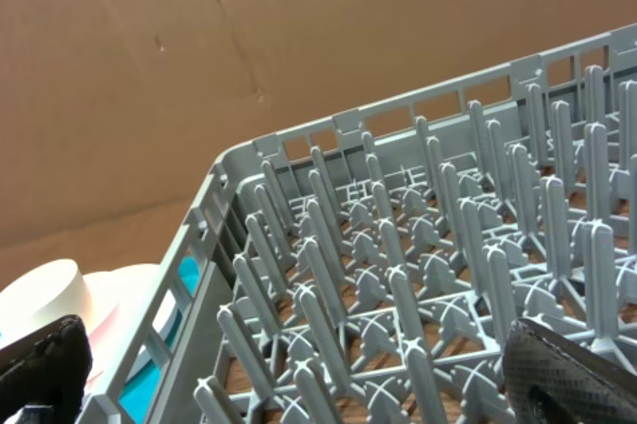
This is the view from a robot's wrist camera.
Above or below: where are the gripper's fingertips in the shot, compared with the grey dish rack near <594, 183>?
below

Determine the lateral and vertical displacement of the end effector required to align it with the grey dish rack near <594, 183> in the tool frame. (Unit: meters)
right by 0.223, down by 0.064

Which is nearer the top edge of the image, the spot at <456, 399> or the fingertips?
the fingertips

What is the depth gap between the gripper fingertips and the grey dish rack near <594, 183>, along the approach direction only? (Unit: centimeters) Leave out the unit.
22.2

